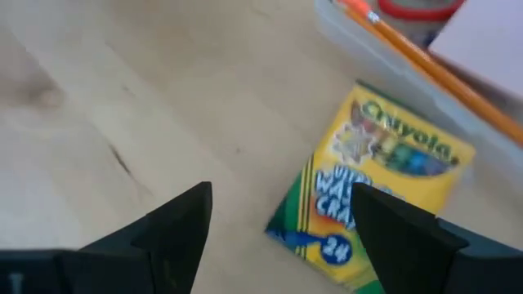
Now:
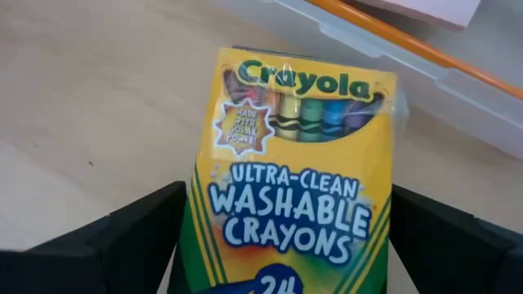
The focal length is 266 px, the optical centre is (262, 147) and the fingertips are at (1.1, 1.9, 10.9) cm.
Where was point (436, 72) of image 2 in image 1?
[514, 152]
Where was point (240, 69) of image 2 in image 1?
[364, 105]
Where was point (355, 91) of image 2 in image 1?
[440, 150]
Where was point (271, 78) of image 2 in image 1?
[384, 120]
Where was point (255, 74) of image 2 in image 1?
[373, 113]
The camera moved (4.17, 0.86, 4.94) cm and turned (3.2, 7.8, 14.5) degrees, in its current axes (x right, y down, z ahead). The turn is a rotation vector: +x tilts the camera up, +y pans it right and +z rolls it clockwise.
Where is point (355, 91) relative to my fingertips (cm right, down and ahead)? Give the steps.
In image 1: (440, 150)
Lens distortion: small
Without the rotation = (440, 150) rotated by (-3.2, -7.8, -14.5) degrees = (389, 127)
Shift in y = 127 − 91 = 36 px
Pixels from centre = 127 − 147 = -20 px
Depth = (focal length × move down − pixels from centre × move ahead) ÷ shift = (266 × 0.86 − (-20) × 4.94) ÷ 36 = (228.76 − (-98.8)) ÷ 36 = 327.56 ÷ 36 = 9.1 cm
Right of the camera = (x − centre x) × depth ÷ focal length = (355 − 262) × 9.1 ÷ 266 = 3.2 cm
Down from the camera = (y − centre y) × depth ÷ focal length = (91 − 147) × 9.1 ÷ 266 = -1.9 cm
Offset = (right, down, depth) − fingertips = (3.2, -1.9, 9.1) − (1.1, 1.9, 10.9) = (2.1, -3.8, -1.8) cm
Between the fingers? no
